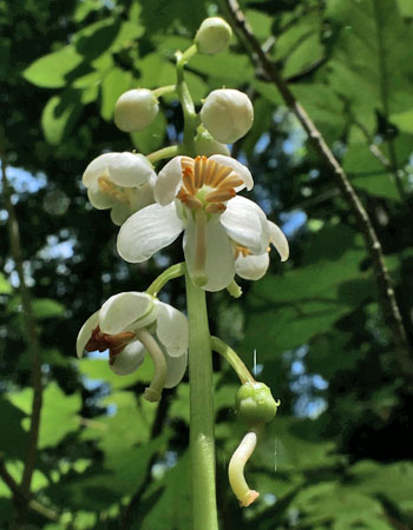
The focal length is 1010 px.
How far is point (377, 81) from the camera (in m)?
0.154
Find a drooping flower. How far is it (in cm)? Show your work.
Location: (200, 218)
Edges: (118, 236), (259, 207)
Size in pixels = √((259 - 118)² + (236 - 207)²) = 144 px
Physical size ≈ 1.5 cm
Distance = focal length · physical size / size in pixels = 1010 · 1.5 / 144 = 10.5 cm
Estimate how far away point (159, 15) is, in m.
0.152
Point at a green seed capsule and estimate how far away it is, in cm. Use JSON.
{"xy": [255, 403], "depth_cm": 10.1}
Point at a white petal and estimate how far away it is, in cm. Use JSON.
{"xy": [214, 254], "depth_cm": 10.8}
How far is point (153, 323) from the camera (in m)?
0.110
